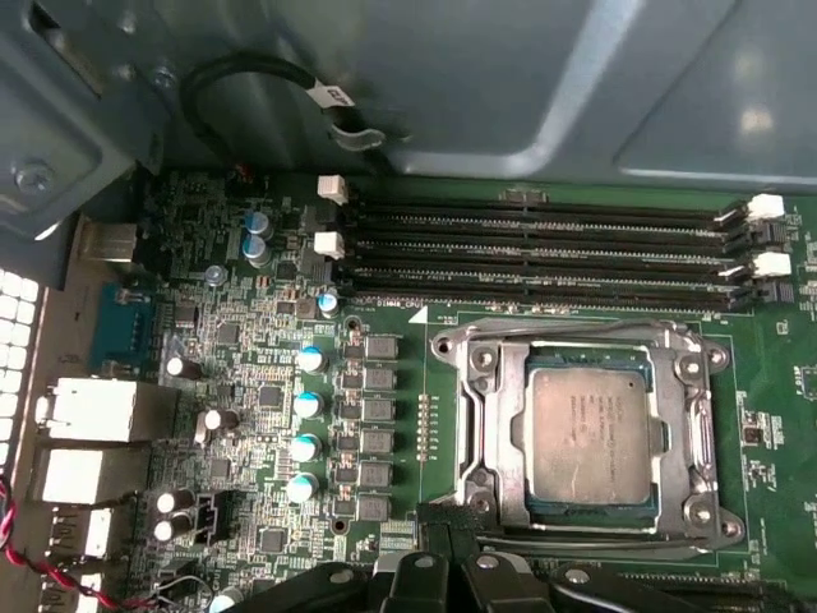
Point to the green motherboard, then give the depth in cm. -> [255, 383], 17.2cm
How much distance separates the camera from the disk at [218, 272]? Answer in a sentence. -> I don't see any disk in this image.
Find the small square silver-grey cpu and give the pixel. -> [591, 438]
